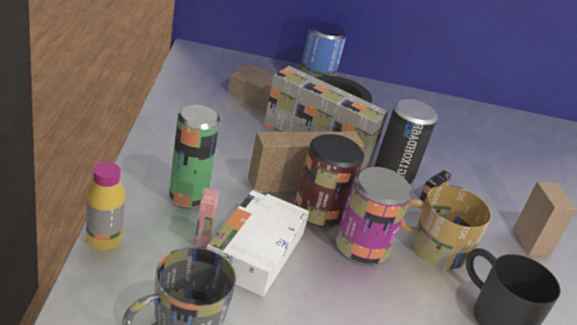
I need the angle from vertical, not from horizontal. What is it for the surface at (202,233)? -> Approx. 0°.
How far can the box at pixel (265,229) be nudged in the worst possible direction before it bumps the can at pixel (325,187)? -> Approx. 0.023 metres.
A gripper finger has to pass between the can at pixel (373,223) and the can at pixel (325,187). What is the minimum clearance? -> Approx. 0.009 metres.
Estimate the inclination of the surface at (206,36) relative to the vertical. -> Approx. 0°.
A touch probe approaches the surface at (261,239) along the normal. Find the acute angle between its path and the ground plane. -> Approx. 90°.
